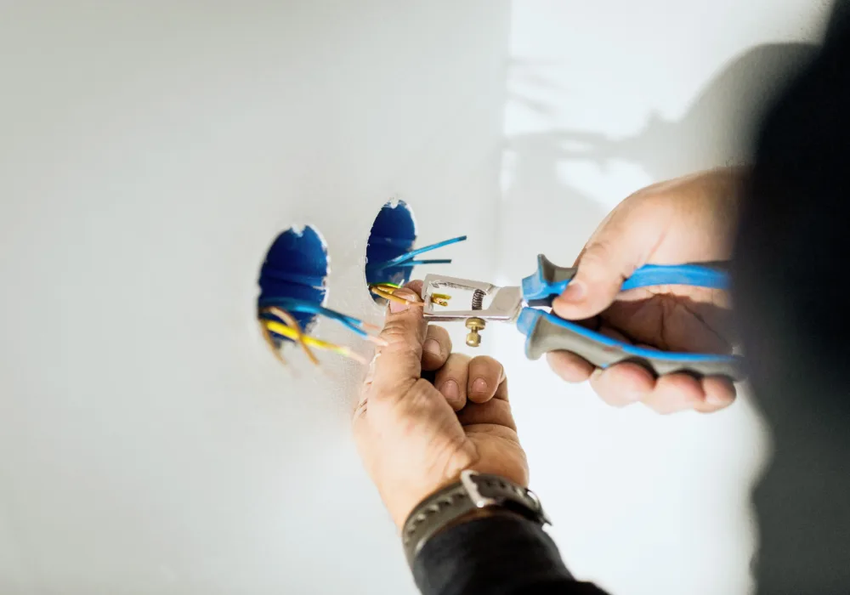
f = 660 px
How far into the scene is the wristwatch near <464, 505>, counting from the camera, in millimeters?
294 mm

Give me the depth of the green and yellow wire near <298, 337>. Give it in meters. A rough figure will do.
0.30 m

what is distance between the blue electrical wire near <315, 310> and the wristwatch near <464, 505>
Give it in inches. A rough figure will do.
4 in

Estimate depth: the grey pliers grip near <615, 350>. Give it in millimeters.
336 mm

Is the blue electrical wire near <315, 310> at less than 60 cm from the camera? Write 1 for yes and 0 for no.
1

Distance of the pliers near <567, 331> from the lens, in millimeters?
337 mm

